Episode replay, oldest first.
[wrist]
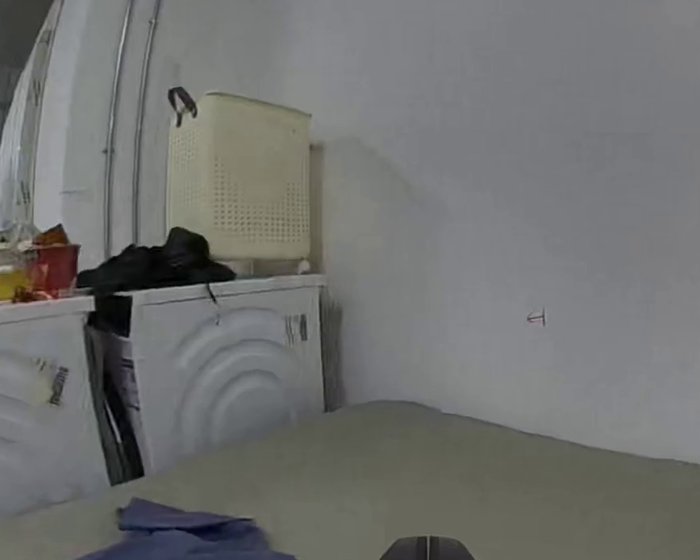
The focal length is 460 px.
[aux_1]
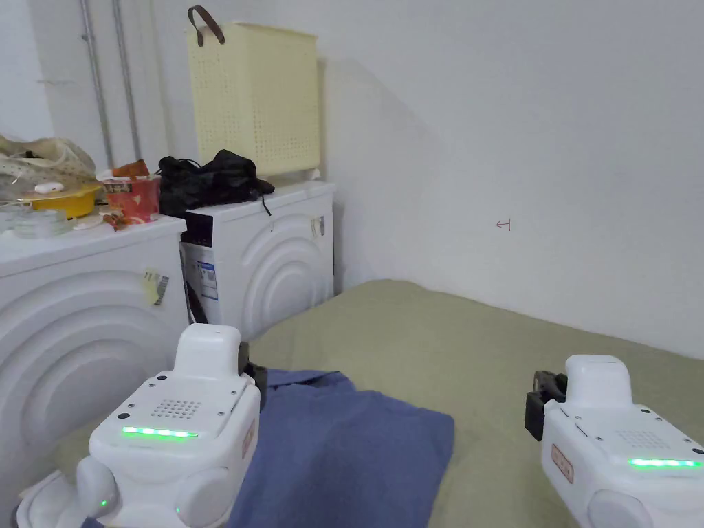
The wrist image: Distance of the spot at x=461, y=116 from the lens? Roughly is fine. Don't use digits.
One hundred eleven centimetres
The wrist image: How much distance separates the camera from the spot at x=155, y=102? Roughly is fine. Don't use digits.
One hundred seventy-seven centimetres
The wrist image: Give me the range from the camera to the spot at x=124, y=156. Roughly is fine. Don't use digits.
One hundred sixty-nine centimetres
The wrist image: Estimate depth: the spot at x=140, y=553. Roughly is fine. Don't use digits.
Fifty centimetres
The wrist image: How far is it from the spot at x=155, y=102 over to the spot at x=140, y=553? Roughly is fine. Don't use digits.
One hundred seventy-six centimetres
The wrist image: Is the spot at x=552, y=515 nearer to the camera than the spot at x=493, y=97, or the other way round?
The spot at x=552, y=515
